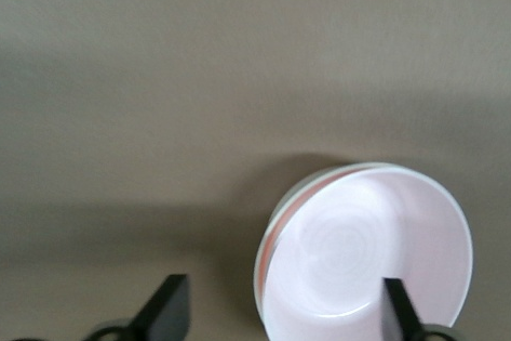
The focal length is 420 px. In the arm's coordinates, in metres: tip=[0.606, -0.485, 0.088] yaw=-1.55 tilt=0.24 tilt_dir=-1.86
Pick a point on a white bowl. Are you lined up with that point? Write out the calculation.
White bowl: at (287, 212)
Where the gripper would land: (270, 265)
Gap right in the picture ≈ 0.011 m
Gap up in the picture ≈ 0.023 m
Picture right, in the arm's axes = (cos(yaw), sin(yaw)) = (cos(-1.55), sin(-1.55)) = (0.021, -1.000)
Picture up, in the arm's axes = (-sin(yaw), cos(yaw)) = (1.000, 0.021)
Move = gap right × picture right + gap up × picture up = 0.011 × (0.021, -1.000) + 0.023 × (1.000, 0.021) = (0.023, -0.011) m
Goal = tip + move = (0.606, -0.485) + (0.023, -0.011) = (0.629, -0.496) m
Length of the move = √(0.023² + (-0.011)²) = 0.025 m
Lined up (within 0.02 m)? 0.025 ≥ 0.02, so no
